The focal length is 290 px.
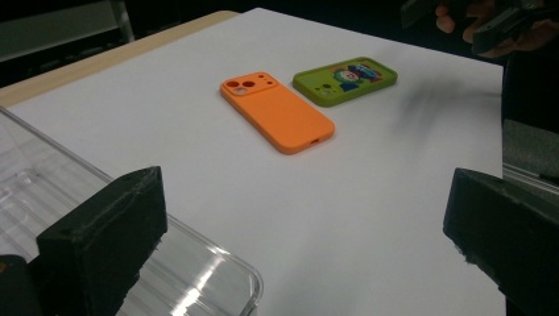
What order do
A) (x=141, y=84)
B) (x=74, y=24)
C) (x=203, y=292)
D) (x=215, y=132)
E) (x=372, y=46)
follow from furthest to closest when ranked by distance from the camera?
(x=74, y=24)
(x=372, y=46)
(x=141, y=84)
(x=215, y=132)
(x=203, y=292)

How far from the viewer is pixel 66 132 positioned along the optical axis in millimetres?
296

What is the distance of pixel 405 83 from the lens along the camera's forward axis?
16.73 inches

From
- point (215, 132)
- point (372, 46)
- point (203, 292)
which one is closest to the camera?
point (203, 292)

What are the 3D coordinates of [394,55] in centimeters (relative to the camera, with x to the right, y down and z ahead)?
(20.0, -17.8, 49.5)

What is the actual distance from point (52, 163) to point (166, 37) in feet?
1.215

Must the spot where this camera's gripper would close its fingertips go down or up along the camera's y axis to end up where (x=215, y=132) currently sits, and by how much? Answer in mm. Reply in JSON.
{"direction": "up", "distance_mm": 36}

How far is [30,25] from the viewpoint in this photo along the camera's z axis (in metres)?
1.339

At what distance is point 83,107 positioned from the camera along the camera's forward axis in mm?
330

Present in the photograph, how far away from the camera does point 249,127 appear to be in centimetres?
32.5

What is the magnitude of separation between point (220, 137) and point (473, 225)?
10.28 inches

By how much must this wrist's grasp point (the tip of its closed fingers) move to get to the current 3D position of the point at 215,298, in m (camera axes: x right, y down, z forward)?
(-0.052, 0.086, 0.076)

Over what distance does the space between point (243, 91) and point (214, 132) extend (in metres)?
0.077

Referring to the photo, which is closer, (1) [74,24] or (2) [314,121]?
(2) [314,121]

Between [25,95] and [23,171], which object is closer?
[23,171]

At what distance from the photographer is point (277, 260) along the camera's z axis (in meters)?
0.212

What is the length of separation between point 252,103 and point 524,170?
166.3 cm

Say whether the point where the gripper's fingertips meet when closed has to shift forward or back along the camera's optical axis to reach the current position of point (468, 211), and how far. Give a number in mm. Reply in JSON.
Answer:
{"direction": "back", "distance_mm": 35}

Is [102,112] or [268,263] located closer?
[268,263]

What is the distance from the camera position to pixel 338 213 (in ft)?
0.808

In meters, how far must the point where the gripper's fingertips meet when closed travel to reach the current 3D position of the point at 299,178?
0.161

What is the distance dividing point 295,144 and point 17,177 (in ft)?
0.818

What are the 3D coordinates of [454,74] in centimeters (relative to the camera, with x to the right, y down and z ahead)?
(28.3, -13.7, 46.1)

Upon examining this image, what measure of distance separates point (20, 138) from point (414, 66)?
0.519 m

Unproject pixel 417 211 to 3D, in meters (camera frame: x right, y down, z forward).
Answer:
(0.123, 0.047, 0.254)

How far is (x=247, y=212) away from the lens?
24.0 centimetres

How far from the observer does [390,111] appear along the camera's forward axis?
1.214ft
